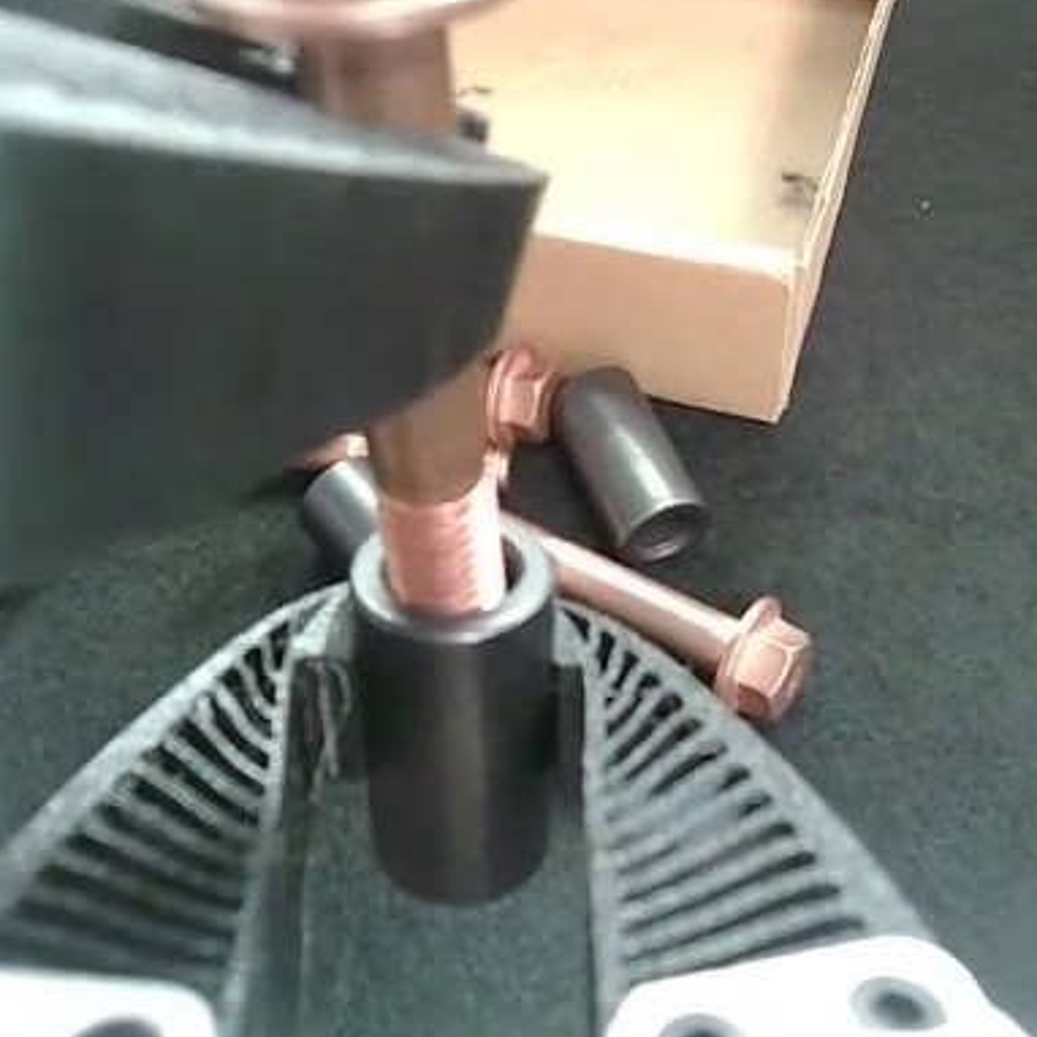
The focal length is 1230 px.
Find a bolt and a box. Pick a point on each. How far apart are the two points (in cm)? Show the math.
Bolt: pixel (519, 381), depth ≈ 23.9 cm
Box: pixel (677, 69), depth ≈ 31.9 cm
Difference across the image ≈ 9.4 cm
Depth difference = 31.9 - 23.9 = 8.0 cm
Total distance = √(difference across the image² + depth difference²) = √(9.4² + 8.0²) = 12.3 cm
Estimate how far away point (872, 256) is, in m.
0.270
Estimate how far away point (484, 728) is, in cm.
11.3
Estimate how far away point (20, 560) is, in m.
0.055
